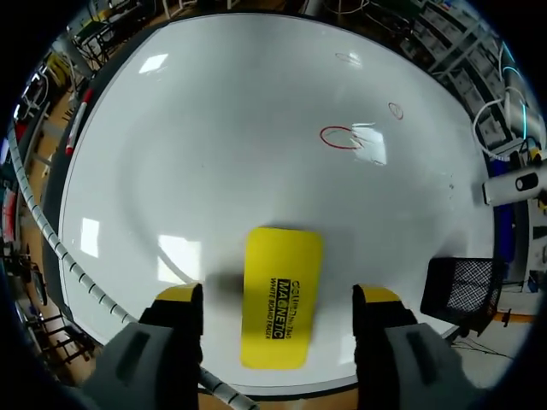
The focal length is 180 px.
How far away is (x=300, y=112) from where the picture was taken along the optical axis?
157 millimetres

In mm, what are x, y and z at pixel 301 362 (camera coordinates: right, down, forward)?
(17, 115, 98)

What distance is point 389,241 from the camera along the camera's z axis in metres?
0.15

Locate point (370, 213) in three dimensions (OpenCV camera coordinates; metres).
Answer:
(0.084, 0.004, 0.149)

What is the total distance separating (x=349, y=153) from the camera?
0.16 metres

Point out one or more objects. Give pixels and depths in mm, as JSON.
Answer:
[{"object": "eraser", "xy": [281, 295], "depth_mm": 106}]

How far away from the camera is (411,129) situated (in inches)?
7.01

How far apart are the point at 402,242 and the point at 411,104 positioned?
221 millimetres

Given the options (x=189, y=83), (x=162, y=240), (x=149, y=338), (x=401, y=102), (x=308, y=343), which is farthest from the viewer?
(x=401, y=102)

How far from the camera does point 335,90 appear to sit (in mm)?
169

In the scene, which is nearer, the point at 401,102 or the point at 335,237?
the point at 335,237

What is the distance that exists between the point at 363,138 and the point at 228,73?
16.5cm

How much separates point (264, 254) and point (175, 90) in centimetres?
19.9

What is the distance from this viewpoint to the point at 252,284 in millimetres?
105

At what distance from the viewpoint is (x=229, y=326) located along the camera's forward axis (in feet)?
0.40

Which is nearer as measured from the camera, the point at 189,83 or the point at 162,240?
the point at 162,240

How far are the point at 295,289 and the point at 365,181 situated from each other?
11.4 centimetres

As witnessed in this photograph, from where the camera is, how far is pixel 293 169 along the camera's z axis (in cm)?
14.6
